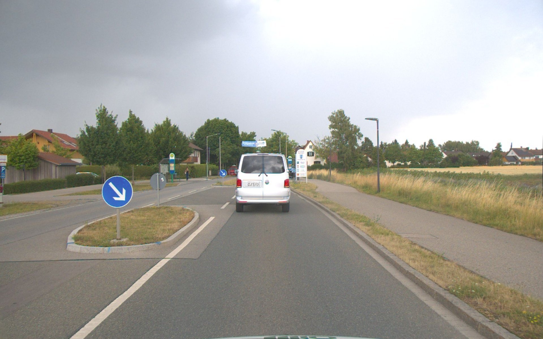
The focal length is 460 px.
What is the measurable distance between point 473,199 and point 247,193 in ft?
25.5

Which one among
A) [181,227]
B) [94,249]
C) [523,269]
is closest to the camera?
[523,269]

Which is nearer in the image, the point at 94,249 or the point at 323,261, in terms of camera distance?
the point at 323,261

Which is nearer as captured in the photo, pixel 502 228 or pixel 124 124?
pixel 502 228

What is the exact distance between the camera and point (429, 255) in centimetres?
758

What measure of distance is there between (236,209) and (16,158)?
109ft

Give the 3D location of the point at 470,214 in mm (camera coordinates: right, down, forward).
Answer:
(5990, 1409, 14092)

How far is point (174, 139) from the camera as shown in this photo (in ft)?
175

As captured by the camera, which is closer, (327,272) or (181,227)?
(327,272)

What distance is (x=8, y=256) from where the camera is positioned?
328 inches

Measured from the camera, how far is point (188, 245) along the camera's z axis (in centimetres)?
908

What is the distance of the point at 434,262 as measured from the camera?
22.7 ft

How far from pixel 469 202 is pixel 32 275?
45.7ft

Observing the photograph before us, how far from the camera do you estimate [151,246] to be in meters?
8.49

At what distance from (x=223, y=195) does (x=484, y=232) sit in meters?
16.2

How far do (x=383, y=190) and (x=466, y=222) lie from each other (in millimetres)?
12865

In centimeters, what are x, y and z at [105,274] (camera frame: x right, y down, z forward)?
(-244, 147, 653)

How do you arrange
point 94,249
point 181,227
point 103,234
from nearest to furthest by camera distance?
point 94,249
point 103,234
point 181,227

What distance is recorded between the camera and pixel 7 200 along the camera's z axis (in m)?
27.3

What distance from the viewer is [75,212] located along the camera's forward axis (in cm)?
1733

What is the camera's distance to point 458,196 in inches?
628

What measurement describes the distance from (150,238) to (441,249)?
567 cm

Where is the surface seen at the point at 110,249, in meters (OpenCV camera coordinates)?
(-3.03, 1.44, 8.35)
